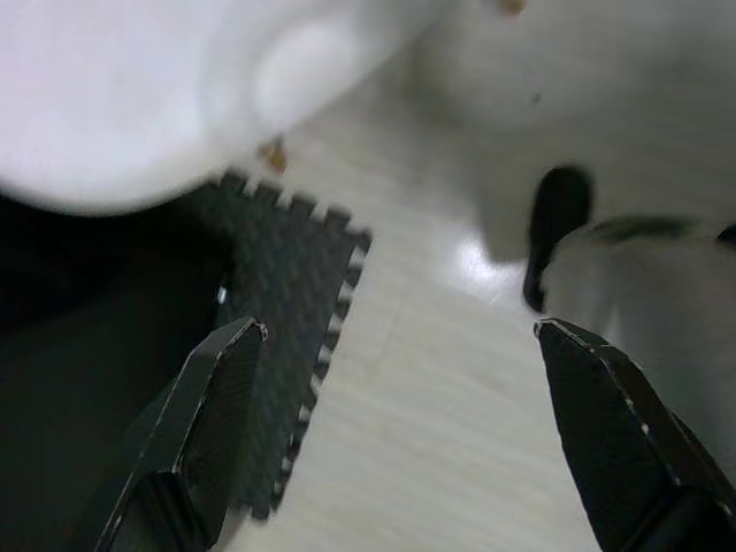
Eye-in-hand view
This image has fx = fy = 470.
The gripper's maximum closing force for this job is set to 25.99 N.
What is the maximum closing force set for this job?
25.99 N

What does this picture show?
A blurry close view from a gripper shows a pale floor with a dark interlocking-edge mat, a large white object and some other dark and pale items around it.

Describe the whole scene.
The view looks down past two dark gripper fingers at a pale, slightly shiny floor. A dark textured mat with a toothed edge lies on the left, beneath a large smooth white object at the upper left. On the right there is an elongated dark object next to a pale grey shape, and the picture is blurry overall.

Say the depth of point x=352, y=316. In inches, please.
27.5

